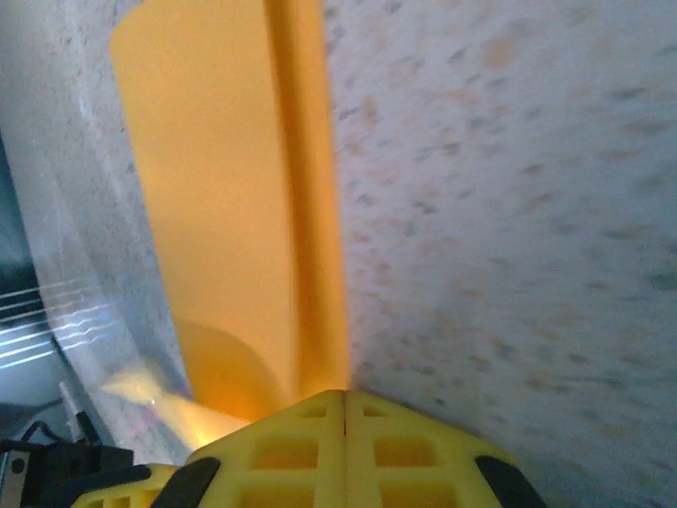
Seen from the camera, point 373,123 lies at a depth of 2.9 inches.
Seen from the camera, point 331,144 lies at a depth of 3.2 inches.
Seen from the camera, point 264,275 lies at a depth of 4.3 inches.
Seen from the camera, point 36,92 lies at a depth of 11.8 inches.
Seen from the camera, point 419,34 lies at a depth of 2.5 inches.
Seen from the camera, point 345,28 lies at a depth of 2.9 inches.
